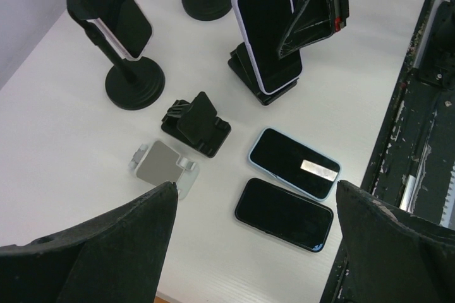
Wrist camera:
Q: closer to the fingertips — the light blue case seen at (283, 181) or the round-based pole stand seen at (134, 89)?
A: the light blue case
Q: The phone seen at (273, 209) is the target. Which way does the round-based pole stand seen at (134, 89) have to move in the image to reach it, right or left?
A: right
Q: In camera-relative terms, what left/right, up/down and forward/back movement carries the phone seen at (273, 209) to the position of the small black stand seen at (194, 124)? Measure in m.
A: left 0.124 metres, then up 0.136 metres, then back 0.022 metres
